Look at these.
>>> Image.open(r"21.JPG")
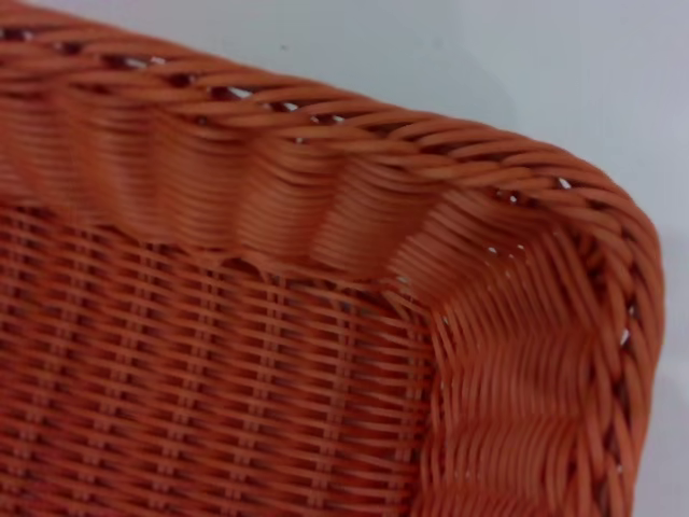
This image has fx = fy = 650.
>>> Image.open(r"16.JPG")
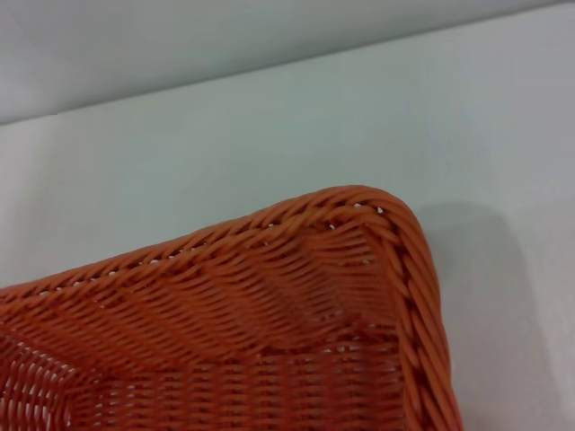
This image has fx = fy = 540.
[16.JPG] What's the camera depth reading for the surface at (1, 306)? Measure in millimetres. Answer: That's 294 millimetres.
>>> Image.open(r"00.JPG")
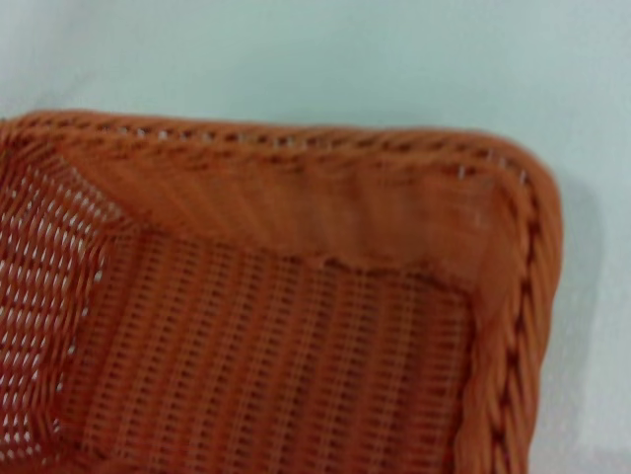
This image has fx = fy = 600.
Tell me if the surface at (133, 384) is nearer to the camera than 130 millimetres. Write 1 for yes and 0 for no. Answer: 0
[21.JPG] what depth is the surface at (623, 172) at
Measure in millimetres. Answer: Close to 255 millimetres.
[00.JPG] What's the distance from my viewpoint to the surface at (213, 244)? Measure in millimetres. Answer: The surface at (213, 244) sits about 335 millimetres away.
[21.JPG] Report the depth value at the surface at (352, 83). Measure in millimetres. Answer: 242 millimetres.
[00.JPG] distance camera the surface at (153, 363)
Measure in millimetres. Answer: Estimated at 324 millimetres.
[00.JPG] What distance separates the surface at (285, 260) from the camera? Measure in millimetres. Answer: Close to 321 millimetres.
